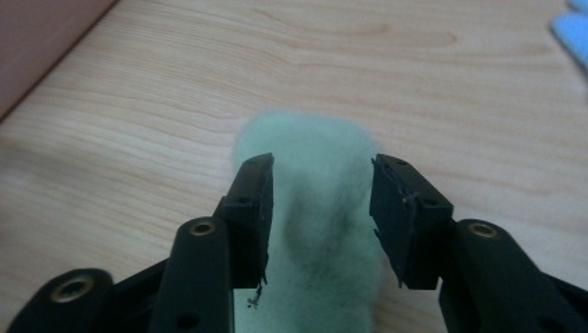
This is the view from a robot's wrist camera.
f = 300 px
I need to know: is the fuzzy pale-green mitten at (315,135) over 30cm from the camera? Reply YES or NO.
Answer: NO
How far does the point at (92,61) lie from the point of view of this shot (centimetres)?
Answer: about 21.5cm
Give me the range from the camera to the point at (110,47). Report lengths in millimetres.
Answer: about 220mm
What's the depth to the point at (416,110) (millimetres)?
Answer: about 163mm
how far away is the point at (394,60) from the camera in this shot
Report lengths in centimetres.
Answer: about 18.2cm
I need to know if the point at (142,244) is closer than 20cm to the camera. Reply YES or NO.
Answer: YES
